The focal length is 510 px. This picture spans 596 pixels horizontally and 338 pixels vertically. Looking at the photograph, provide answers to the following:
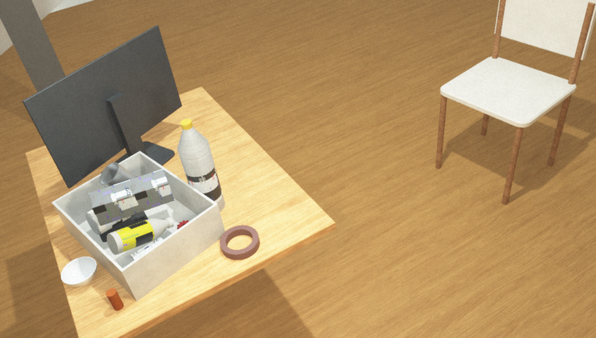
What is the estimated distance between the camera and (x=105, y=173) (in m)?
1.488

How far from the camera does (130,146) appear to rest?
1671 mm

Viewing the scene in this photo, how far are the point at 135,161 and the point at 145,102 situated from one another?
0.720ft

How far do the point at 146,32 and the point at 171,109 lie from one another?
0.967ft

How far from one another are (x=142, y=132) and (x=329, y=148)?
128.8 centimetres

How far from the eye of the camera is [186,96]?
2.096m

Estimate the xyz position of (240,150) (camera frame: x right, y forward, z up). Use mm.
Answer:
(-202, 1766, 65)

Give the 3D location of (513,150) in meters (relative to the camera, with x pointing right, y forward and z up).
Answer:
(0.910, 2.143, 0.079)

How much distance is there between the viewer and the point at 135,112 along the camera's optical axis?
1683 millimetres

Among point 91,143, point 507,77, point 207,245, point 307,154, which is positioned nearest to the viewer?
point 207,245

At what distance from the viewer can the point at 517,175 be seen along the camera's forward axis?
2476mm

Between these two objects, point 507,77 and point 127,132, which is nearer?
point 127,132

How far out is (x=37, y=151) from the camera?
74.83 inches

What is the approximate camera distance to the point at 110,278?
137.7 centimetres

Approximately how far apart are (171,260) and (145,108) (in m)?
0.609

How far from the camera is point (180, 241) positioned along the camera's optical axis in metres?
1.336

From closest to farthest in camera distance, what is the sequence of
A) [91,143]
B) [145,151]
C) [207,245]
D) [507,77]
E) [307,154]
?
[207,245] < [91,143] < [145,151] < [507,77] < [307,154]

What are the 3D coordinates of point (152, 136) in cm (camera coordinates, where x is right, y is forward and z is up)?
(-54.2, 189.6, 12.2)

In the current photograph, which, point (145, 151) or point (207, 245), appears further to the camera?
point (145, 151)

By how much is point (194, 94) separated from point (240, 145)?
452mm

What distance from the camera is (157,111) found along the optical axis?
1765 mm

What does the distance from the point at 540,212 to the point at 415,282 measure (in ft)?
2.296
